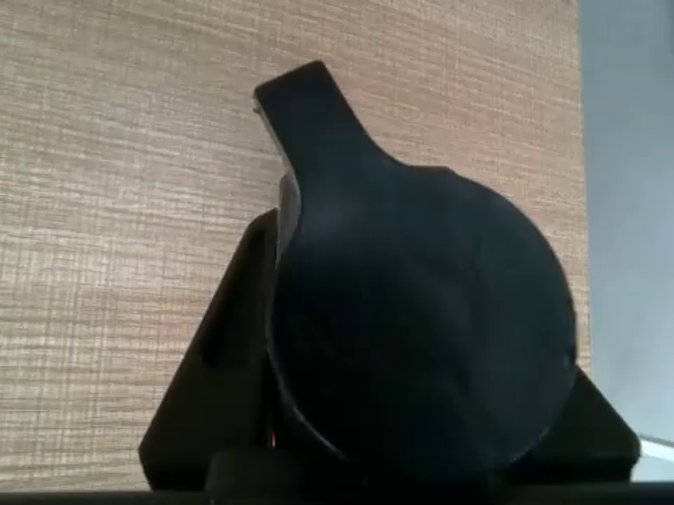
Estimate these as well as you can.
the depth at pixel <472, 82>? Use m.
0.255

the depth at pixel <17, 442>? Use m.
0.146

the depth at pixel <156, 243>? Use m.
0.173

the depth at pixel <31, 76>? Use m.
0.162

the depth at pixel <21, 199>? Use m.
0.156

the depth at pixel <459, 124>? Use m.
0.247

